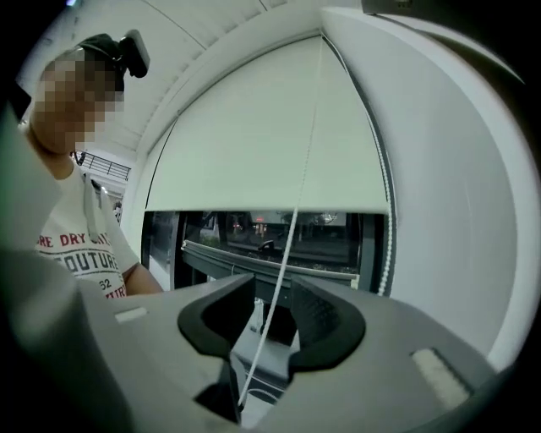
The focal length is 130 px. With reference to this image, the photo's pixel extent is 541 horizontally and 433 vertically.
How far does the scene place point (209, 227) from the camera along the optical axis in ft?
1.907

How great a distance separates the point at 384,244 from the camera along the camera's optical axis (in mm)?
220

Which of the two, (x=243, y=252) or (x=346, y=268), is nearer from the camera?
(x=346, y=268)

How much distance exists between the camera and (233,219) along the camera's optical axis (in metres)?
0.519

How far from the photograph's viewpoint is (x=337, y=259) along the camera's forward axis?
1.042 feet

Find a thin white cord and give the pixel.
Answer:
(288, 244)

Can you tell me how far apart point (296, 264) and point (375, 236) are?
0.738ft

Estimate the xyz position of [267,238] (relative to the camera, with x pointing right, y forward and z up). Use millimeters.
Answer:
(-21, 436, -83)

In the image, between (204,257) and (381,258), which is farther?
(204,257)

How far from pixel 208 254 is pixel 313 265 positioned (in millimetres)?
435

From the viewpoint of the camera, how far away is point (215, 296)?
0.065 m

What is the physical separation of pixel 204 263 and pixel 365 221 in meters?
0.630

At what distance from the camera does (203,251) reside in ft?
1.740

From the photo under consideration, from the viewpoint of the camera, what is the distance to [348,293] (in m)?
0.062

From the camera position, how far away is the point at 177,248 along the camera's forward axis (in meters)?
0.600

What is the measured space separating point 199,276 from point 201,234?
0.306 meters

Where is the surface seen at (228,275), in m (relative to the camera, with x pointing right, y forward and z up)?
(-0.170, 0.442, -0.232)

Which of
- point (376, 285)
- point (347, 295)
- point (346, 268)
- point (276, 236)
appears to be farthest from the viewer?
point (276, 236)
